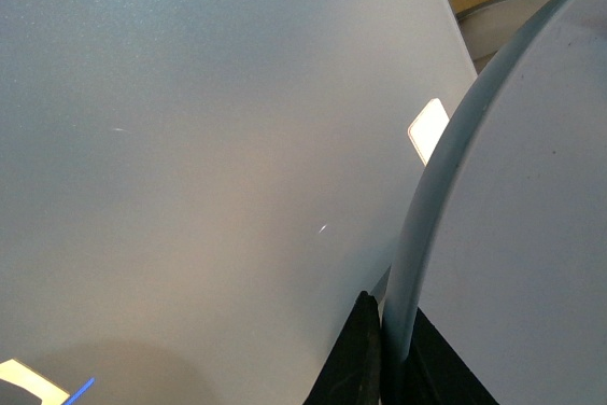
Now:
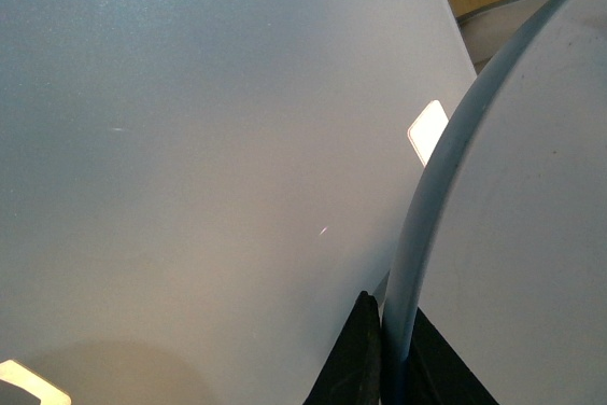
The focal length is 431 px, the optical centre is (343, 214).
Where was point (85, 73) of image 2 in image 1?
[81, 70]
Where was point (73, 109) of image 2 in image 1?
[69, 106]
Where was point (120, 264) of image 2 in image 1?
[117, 262]
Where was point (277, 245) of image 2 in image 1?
[275, 242]
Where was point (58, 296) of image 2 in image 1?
[55, 294]
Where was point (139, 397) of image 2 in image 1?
[137, 396]
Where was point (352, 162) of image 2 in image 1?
[351, 158]
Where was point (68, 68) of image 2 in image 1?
[64, 64]
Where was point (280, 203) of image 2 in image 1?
[278, 200]
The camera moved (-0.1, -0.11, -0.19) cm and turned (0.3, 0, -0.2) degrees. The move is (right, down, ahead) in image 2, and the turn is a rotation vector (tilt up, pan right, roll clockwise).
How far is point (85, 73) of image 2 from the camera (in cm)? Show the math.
In image 1: (81, 70)
Lens distortion: small
Without the rotation = (81, 70) rotated by (-0.3, 0, 0.2) degrees = (82, 72)
Parallax in x = 82 - 85 = -3 px, too small to triangulate
Estimated depth ~ 31.5 cm
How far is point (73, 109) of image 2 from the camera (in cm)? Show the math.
In image 1: (69, 106)
Lens distortion: small
Without the rotation = (69, 106) rotated by (-0.3, 0, 0.2) degrees = (70, 107)
Parallax in x = 70 - 73 = -3 px, too small to triangulate
Estimated depth ~ 31.1 cm
